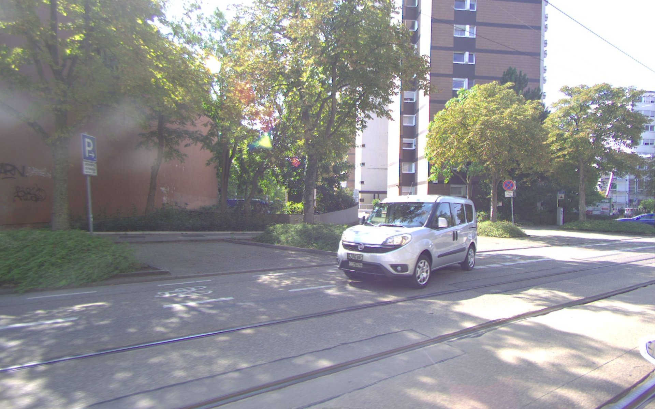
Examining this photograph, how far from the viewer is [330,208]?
97.3 ft

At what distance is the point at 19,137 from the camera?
40.7 ft

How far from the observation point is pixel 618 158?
81.9ft

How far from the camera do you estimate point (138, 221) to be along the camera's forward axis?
14735 millimetres

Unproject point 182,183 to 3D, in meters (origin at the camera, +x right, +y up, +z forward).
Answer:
(-13.04, 2.03, 29.75)

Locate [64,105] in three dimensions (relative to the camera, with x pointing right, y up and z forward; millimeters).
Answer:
(-6795, 2507, 8613)

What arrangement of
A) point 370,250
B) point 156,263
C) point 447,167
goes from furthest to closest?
point 447,167
point 156,263
point 370,250

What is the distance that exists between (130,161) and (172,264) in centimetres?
1533

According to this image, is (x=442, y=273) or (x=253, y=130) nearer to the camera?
(x=442, y=273)

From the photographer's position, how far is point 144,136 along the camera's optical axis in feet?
64.7

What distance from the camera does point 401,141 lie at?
150 ft

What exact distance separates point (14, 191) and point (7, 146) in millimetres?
1544

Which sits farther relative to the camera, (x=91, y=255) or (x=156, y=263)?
(x=156, y=263)

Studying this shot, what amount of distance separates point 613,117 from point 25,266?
31585 mm

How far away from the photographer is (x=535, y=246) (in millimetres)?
13537

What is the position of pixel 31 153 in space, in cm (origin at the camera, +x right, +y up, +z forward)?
(-1153, 197, 1298)

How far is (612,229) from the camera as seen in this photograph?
23944 millimetres

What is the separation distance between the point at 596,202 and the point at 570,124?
2331 cm

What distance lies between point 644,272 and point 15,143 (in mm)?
19747

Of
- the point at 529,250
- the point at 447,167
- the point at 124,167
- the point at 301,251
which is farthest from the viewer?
the point at 447,167

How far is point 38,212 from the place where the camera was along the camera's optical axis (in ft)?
43.9

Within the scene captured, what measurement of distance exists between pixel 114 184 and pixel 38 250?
45.9ft

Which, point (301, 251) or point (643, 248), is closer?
point (301, 251)
